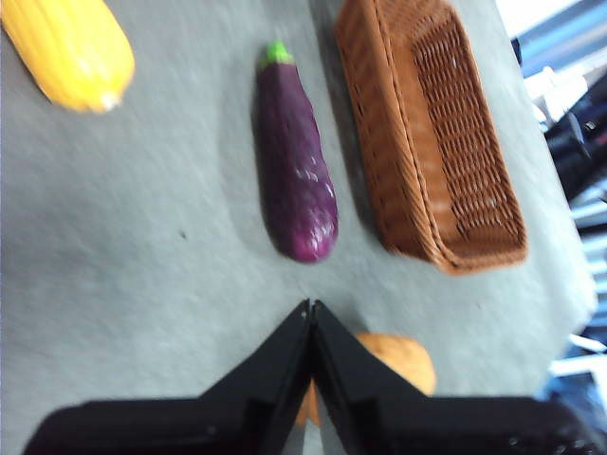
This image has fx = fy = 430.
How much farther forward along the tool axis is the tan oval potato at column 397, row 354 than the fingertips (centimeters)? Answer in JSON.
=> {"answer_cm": 10}
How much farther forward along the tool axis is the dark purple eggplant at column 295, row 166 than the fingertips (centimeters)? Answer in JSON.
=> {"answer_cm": 15}
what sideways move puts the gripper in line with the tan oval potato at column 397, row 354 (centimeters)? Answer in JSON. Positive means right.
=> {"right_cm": 5}
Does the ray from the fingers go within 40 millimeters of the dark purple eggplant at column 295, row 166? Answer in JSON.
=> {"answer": true}
